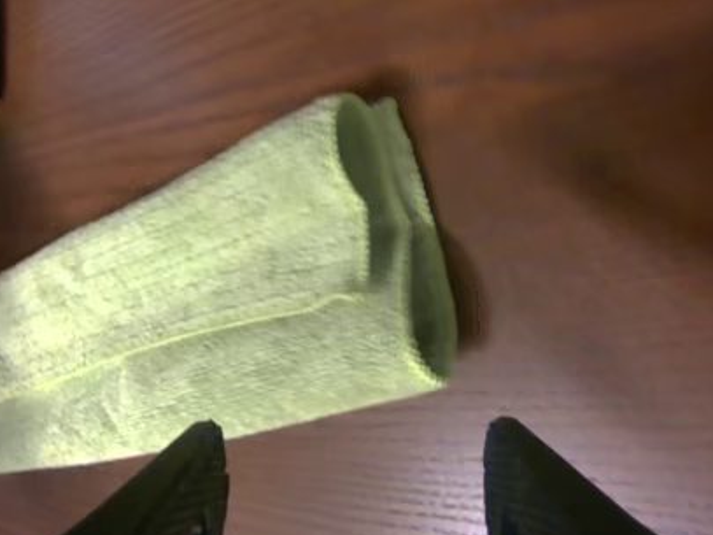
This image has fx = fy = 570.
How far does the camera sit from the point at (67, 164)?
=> 31.2 cm, roughly.
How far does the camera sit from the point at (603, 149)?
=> 16.4 cm, roughly.
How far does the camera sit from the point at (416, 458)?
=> 19.6 cm, roughly.
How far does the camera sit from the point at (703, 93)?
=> 15.1 cm, roughly.
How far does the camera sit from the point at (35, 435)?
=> 28.1 cm, roughly.
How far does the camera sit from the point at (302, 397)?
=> 18.7 cm, roughly.
